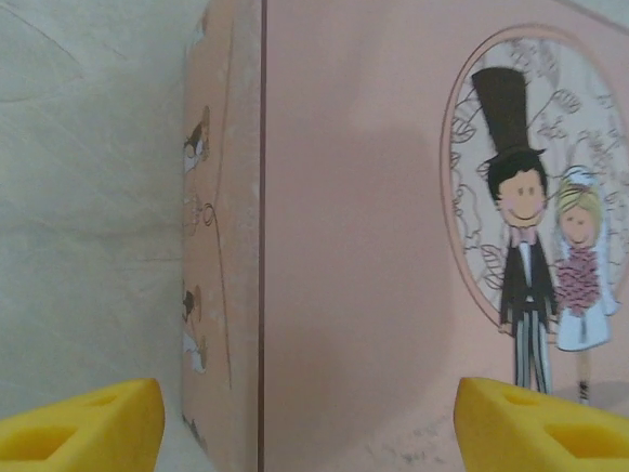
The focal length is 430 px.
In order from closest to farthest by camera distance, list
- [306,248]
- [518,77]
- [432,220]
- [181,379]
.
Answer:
1. [306,248]
2. [432,220]
3. [518,77]
4. [181,379]

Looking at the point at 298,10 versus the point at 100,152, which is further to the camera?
the point at 100,152

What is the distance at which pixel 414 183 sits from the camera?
0.407 feet

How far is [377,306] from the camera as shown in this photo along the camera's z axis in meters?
0.12

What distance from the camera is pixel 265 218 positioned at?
101mm

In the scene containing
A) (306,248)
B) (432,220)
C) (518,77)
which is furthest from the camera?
(518,77)

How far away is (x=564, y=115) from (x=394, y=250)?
0.10 meters

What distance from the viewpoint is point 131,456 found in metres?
0.08

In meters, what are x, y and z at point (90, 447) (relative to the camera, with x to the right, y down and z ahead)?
(-0.034, 0.032, 0.063)

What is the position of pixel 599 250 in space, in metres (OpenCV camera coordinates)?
(0.113, 0.006, 0.170)

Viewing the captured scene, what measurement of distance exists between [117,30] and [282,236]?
0.407ft

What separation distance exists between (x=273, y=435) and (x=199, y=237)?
0.07 m

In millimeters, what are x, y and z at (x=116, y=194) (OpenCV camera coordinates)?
(-77, -16, 162)

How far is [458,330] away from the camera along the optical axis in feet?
0.43

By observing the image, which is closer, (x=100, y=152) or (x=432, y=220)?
(x=432, y=220)

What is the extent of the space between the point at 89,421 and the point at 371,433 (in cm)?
7.1

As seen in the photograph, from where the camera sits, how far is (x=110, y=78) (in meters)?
0.16

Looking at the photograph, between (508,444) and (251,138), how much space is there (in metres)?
0.08

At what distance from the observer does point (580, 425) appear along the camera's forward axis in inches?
2.77

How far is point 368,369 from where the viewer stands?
113 millimetres

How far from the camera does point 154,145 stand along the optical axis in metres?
0.17

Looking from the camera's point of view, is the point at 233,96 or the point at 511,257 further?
the point at 511,257

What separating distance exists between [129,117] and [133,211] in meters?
0.04
